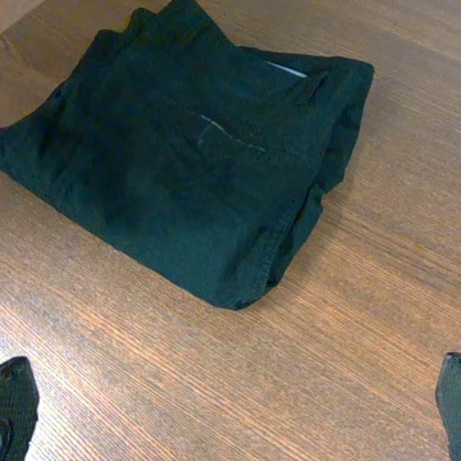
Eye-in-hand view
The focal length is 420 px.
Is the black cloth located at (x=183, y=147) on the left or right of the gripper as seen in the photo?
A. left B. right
A
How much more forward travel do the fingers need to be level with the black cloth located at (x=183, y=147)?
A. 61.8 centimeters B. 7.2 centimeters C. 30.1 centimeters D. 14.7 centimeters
C
